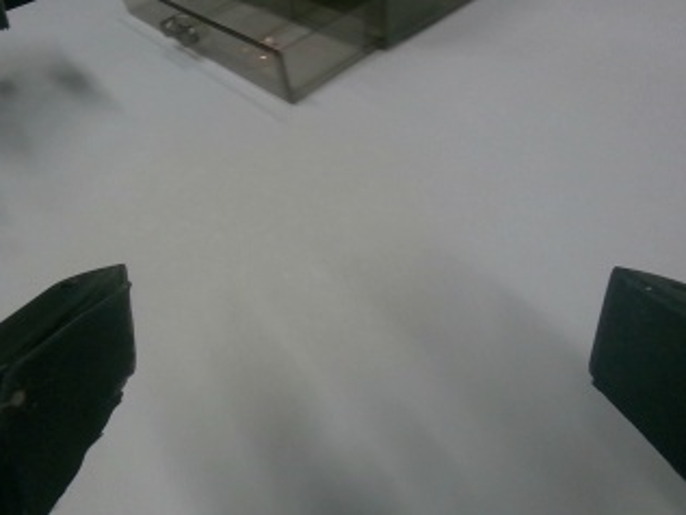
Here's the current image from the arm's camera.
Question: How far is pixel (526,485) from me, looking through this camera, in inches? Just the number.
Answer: 5

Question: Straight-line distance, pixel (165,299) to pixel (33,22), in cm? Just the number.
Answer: 37

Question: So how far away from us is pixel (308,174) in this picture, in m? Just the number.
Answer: 0.23

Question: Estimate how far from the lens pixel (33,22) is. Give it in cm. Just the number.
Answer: 40

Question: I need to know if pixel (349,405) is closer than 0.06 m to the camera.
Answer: no

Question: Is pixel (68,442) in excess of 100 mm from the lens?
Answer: no

